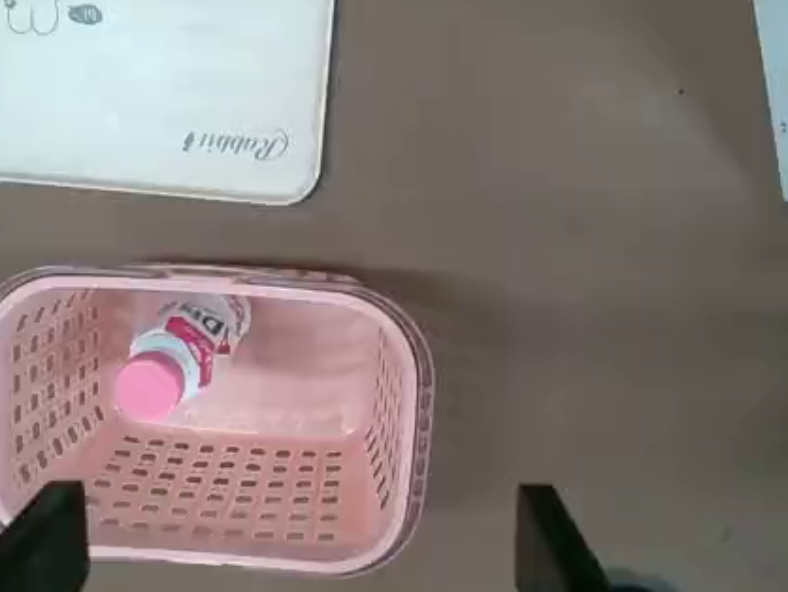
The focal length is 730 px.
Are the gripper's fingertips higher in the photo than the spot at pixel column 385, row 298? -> No.
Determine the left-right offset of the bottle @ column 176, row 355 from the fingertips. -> Roughly 10.1 centimetres to the left for the bottle @ column 176, row 355.
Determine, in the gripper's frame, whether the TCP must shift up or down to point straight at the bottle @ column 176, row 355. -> In gripper coordinates, the vertical direction toward the bottle @ column 176, row 355 is down.
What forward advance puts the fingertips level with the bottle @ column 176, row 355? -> About 29.1 centimetres, forward only.
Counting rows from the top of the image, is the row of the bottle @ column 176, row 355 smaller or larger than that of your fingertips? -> The row number is smaller for the bottle @ column 176, row 355.
